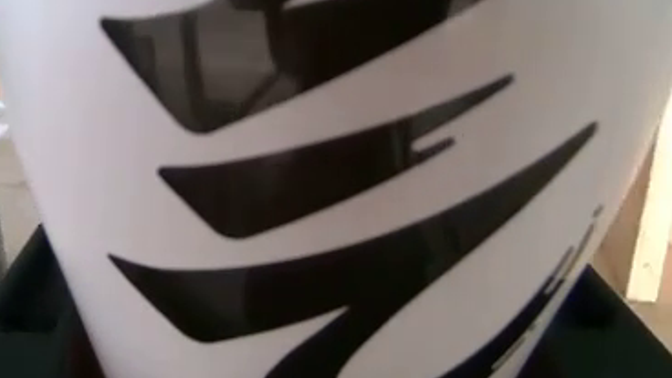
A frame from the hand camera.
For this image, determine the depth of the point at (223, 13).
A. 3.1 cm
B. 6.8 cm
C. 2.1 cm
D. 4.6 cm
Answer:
D
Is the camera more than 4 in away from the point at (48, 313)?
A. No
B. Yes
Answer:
A
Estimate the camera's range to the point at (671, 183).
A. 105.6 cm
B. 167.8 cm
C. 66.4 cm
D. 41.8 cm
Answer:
D
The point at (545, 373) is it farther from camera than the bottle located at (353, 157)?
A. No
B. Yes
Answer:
B
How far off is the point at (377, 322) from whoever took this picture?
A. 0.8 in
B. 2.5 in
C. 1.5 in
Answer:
B
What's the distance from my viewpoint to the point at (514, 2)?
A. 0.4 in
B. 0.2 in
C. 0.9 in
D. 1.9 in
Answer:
D
